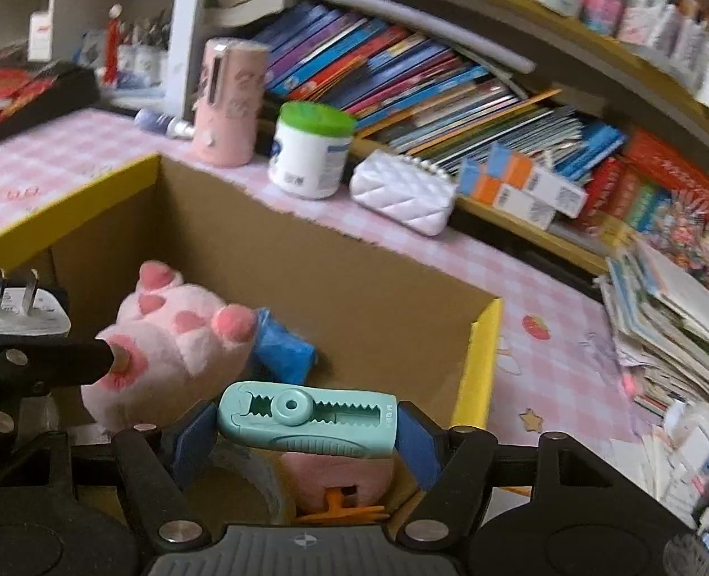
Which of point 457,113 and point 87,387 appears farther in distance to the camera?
point 457,113

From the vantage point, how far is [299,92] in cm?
61.1

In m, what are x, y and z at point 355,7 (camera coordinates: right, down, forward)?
(0.014, -0.396, 0.499)

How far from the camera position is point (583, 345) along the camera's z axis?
45.3 cm

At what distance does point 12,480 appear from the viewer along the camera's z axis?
6.0 cm

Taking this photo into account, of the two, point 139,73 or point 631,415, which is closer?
point 631,415

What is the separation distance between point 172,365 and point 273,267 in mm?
98

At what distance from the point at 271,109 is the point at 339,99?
0.106 metres

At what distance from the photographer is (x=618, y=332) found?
41.7 cm

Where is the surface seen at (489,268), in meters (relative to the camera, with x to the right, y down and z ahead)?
(0.172, -0.026, 0.517)

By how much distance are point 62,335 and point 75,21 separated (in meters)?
0.966

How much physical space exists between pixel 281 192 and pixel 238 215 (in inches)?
10.34

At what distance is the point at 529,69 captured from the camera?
0.504 m

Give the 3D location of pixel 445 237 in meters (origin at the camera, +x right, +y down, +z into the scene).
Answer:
(0.120, -0.067, 0.543)

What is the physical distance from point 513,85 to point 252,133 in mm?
377

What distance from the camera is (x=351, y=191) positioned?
527 millimetres

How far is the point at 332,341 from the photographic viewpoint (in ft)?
0.932

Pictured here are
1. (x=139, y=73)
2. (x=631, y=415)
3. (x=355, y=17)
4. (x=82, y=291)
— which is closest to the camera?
(x=82, y=291)

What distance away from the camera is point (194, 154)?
532mm

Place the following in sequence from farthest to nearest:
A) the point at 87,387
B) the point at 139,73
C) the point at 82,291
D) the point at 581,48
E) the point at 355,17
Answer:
the point at 139,73, the point at 355,17, the point at 581,48, the point at 82,291, the point at 87,387

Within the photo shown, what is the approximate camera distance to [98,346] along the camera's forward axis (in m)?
0.126

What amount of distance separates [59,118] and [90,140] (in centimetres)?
14.5

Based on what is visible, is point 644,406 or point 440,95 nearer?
point 644,406
